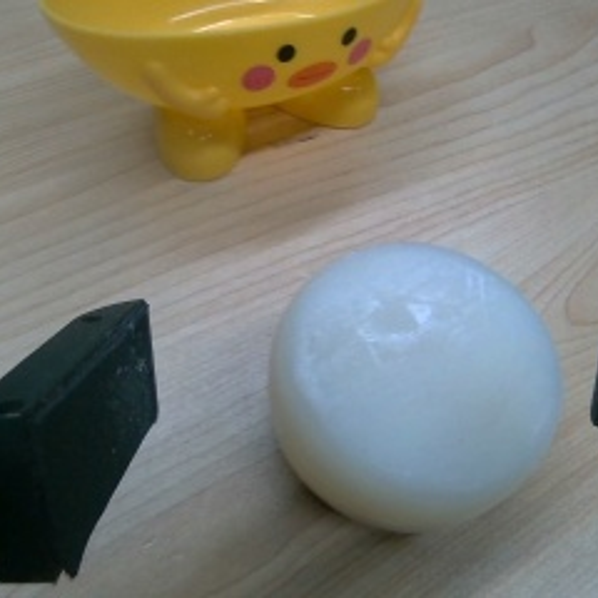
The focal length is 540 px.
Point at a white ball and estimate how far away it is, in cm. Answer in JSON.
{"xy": [419, 392], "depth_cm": 10.9}
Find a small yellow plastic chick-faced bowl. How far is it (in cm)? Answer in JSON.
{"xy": [213, 58], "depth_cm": 14.6}
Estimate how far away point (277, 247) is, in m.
0.176
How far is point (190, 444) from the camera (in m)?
0.138
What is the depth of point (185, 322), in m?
0.158
